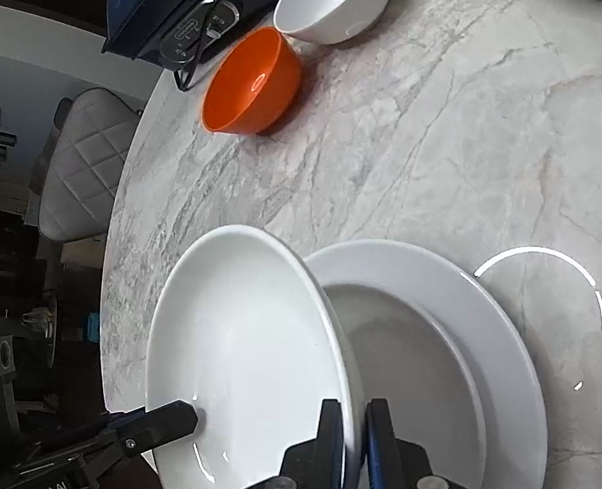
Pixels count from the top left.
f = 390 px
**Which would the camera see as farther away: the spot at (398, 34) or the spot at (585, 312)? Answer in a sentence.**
In terms of distance to the camera, between the spot at (398, 34) and the spot at (585, 312) the larger belongs to the spot at (398, 34).

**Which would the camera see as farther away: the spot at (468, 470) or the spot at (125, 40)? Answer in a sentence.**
In terms of distance to the camera, between the spot at (468, 470) and the spot at (125, 40) the larger belongs to the spot at (125, 40).

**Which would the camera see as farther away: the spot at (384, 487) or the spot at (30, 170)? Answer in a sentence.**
In terms of distance to the camera, between the spot at (384, 487) and the spot at (30, 170) the larger belongs to the spot at (30, 170).

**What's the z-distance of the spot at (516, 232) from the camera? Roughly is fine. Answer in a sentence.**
In this image, the depth of the spot at (516, 232) is roughly 18cm.

